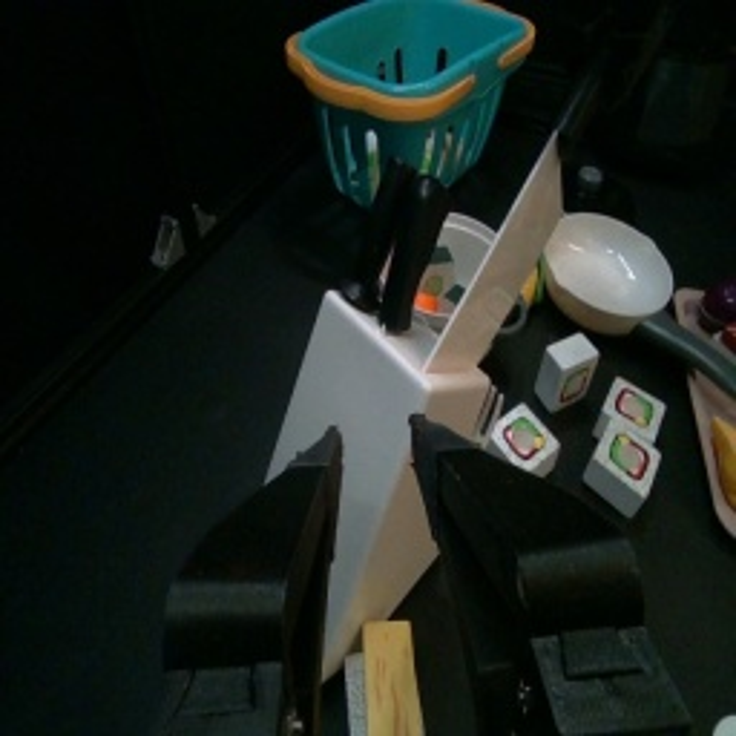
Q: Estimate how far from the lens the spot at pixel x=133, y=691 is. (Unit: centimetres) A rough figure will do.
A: 25 centimetres.
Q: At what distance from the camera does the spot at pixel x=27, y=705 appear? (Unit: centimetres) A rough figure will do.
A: 25 centimetres.
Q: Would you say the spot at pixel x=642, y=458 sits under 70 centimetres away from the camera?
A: Yes.
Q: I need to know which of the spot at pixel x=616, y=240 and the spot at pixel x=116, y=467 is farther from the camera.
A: The spot at pixel x=616, y=240.
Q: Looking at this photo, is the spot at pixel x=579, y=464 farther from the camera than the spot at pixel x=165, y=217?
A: No.
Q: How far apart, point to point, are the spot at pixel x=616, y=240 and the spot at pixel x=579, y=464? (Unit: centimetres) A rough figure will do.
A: 21 centimetres.
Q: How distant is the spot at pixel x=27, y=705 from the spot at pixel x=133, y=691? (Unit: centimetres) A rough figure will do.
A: 6 centimetres.
